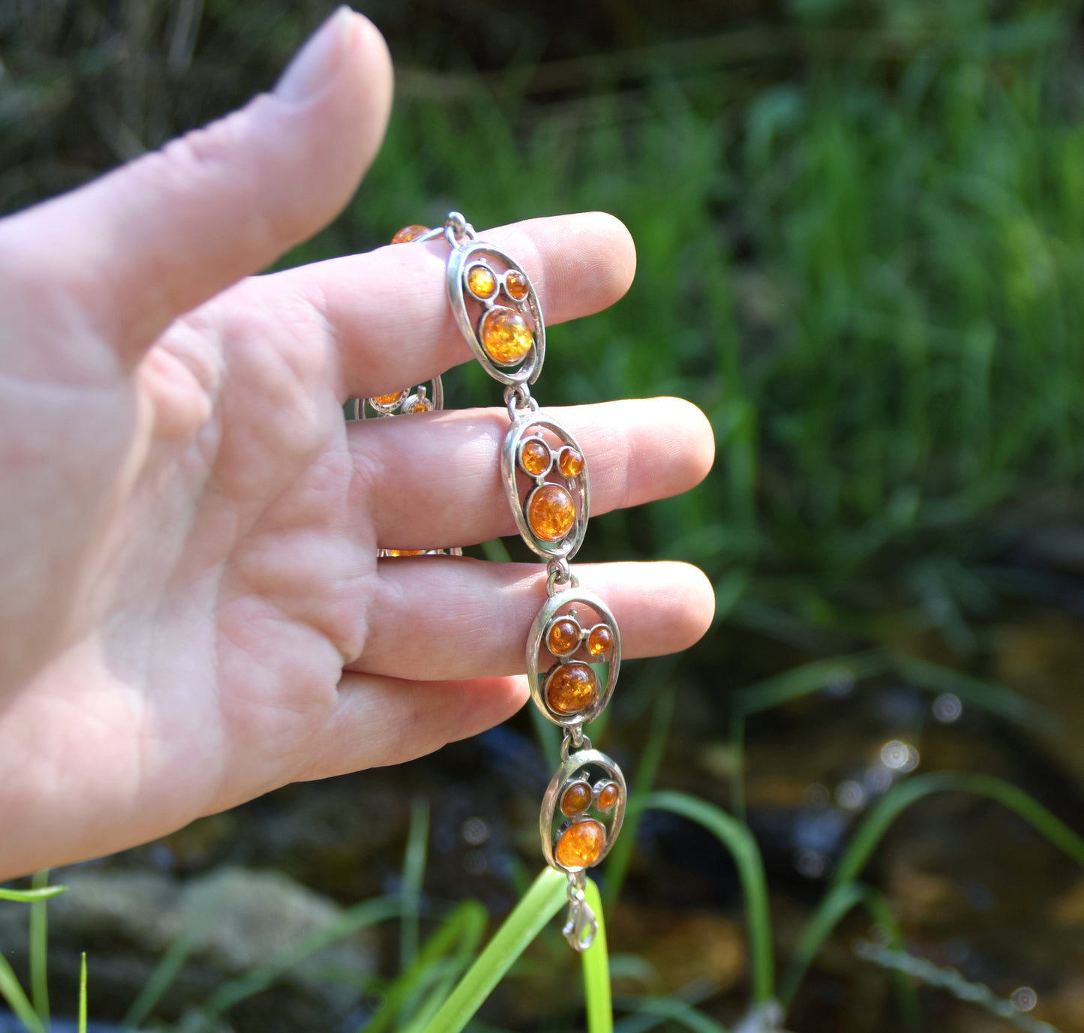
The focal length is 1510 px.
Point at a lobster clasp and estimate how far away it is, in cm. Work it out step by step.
Location: (579, 915)
Opposite edges: (577, 872), (581, 950)
Size in the image = √((581 − 577)² + (950 − 872)²) = 78 px
True size ≈ 1.2 cm
Depth = focal length × true size ÷ size in the image = 1510 × 1.2 ÷ 78 = 23.2 cm
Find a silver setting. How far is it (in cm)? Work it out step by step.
Location: (568, 484)
Opposite edges: (523, 413), (566, 558)
Size in the image = √((566 − 523)² + (558 − 413)²) = 151 px
True size ≈ 2.5 cm
Depth = focal length × true size ÷ size in the image = 1510 × 2.5 ÷ 151 = 25.0 cm
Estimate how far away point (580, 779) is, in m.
0.254
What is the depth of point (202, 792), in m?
0.232
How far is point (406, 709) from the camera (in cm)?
25.5
